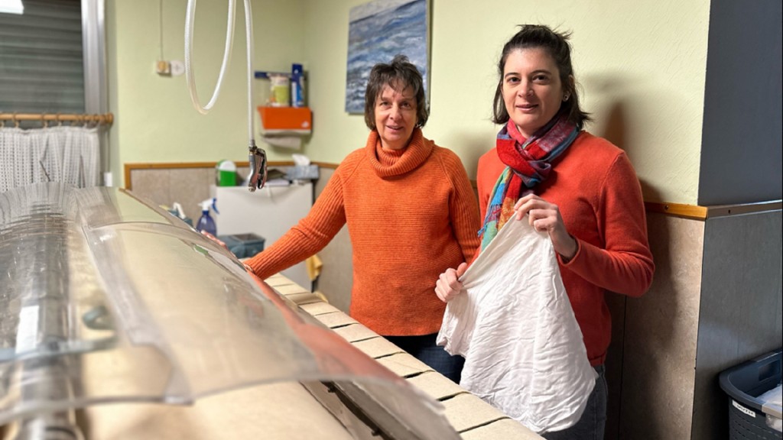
the blue bin at x=243, y=244 / the colorful striped scarf at x=524, y=167 distance - 1.54 metres.
nearest to cam (the orange storage box at x=286, y=120|the colorful striped scarf at x=524, y=167) - The colorful striped scarf.
depth to the white towel at x=519, y=332 - 2.11 metres.
depth to the blue bin at x=243, y=244 - 3.45 metres.
camera depth of the point at x=407, y=223 - 2.55 metres.
sensor-to-point at x=304, y=65 distance - 4.32 metres.
